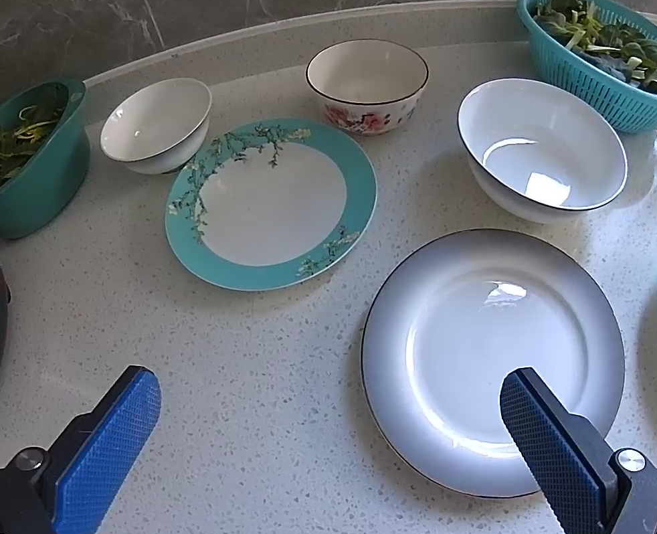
Give me the depth of point (336, 524). Tell me briefly.
Answer:
Maybe 21.4 cm.
Give me the depth of point (41, 181). Tell me briefly.
Answer:
Maybe 29.6 cm.
Give me the depth of point (447, 493). Tell me briefly.
Answer:
Maybe 21.6 cm.
Give me the depth of point (45, 122). Tell me briefly.
Answer:
Maybe 31.0 cm.
Give me the depth of point (360, 477). Tell me briefly.
Answer:
Maybe 22.7 cm.
Give me the depth of point (267, 480). Tell me briefly.
Answer:
Maybe 23.0 cm.
What's the depth to point (162, 195)? Answer in a sentence.
Answer:
That's 33.7 cm.
